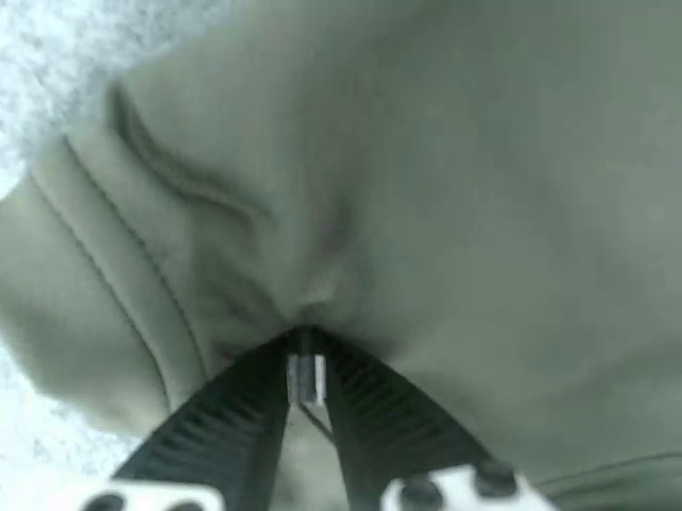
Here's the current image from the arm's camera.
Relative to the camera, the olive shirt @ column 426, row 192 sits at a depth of 10.8 cm.
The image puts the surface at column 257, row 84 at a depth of 9.6 cm.
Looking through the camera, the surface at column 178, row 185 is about 10.5 cm away.
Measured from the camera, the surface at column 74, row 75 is 9.8 cm away.
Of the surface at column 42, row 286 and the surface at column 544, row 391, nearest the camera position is the surface at column 42, row 286.
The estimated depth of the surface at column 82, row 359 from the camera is 11.3 cm.
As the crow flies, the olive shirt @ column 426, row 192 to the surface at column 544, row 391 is 6.6 cm.
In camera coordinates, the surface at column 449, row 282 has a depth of 11.7 cm.
